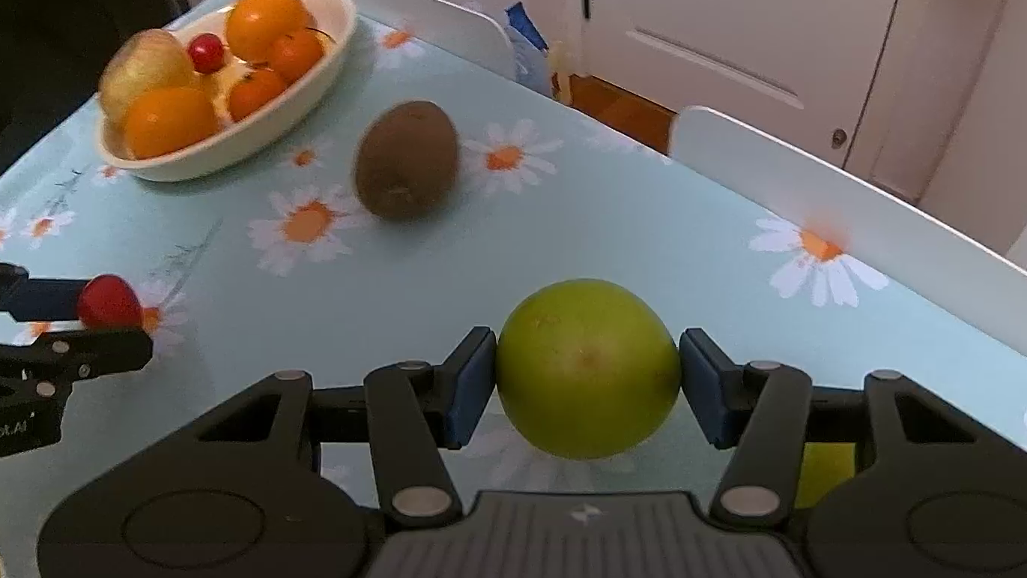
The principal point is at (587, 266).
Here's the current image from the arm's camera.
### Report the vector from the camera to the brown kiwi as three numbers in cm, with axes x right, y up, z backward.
[-7.5, 2.3, -23.0]

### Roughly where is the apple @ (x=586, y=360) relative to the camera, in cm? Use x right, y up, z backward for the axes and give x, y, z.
[0.1, -3.3, -12.0]

